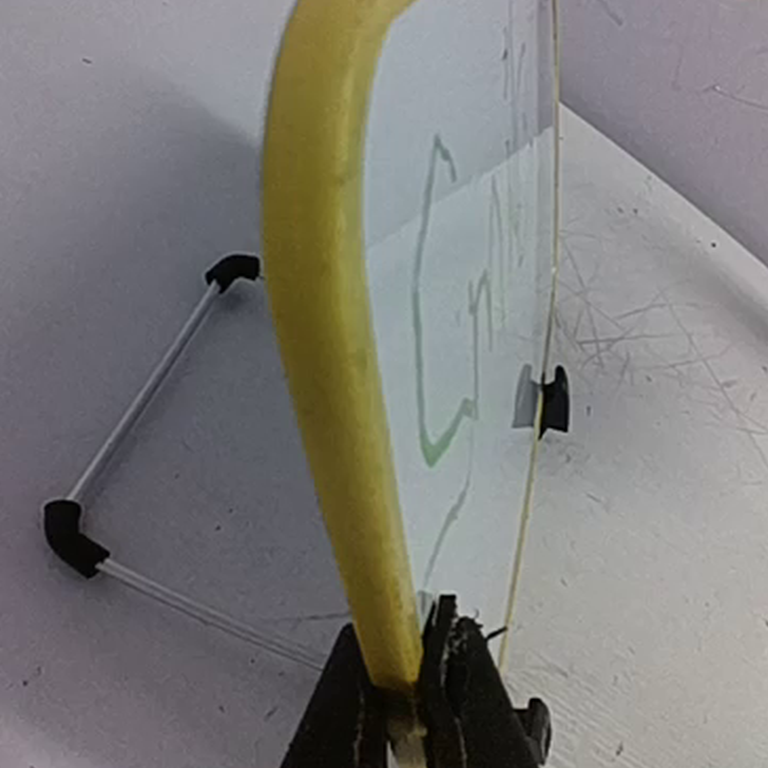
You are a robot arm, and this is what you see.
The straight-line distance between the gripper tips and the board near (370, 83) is 0.078 m.
